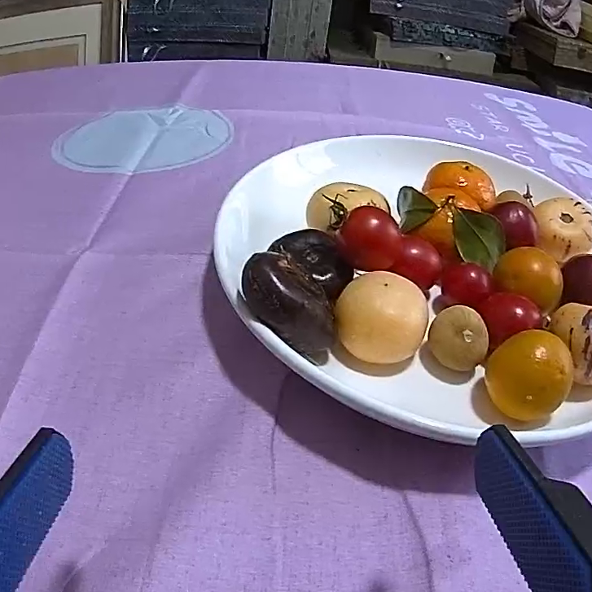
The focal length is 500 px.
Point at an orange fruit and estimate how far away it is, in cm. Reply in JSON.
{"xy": [529, 374], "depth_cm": 17.7}
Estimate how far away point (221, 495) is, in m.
0.178
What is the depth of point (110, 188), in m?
0.354
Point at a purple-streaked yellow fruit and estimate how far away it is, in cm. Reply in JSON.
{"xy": [590, 342], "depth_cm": 18.6}
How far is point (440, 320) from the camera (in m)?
0.211
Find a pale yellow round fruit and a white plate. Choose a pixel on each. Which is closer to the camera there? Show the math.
Pale yellow round fruit: at (383, 317), depth ≈ 20.3 cm
White plate: at (265, 224), depth ≈ 27.6 cm
Depths: 20.3 < 27.6
Closer: pale yellow round fruit
